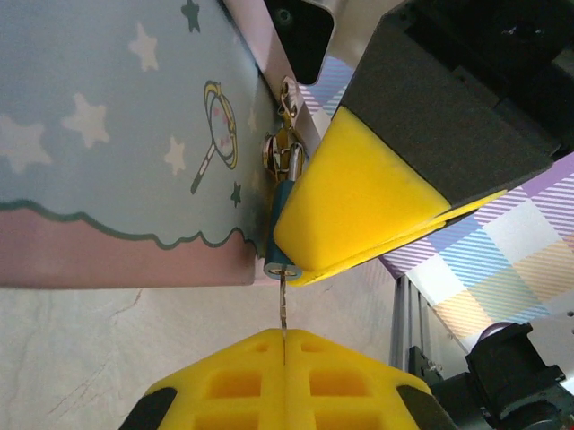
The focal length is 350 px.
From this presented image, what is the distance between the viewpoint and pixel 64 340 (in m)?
0.17

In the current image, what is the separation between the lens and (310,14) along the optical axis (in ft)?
0.45

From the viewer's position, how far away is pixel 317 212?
0.09m

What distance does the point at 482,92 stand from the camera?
0.10m

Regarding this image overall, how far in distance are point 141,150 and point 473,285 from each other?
732 mm

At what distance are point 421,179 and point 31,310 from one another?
7.33 inches

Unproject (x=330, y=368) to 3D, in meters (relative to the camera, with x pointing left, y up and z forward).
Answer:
(-0.010, -0.031, 0.071)

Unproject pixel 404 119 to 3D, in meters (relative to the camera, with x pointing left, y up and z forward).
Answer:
(-0.031, 0.024, 0.087)

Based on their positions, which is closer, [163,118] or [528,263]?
[163,118]

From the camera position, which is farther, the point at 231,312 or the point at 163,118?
the point at 231,312

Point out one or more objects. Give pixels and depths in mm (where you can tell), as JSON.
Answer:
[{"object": "tin", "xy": [108, 134], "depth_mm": 50}, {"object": "key", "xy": [283, 309]}]

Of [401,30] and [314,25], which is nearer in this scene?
[401,30]

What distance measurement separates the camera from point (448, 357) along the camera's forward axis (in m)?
0.59

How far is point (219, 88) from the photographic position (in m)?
0.08

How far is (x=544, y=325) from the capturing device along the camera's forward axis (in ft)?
1.10

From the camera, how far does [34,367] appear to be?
157 millimetres

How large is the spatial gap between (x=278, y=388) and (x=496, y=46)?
0.10 meters

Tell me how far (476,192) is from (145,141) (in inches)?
2.89
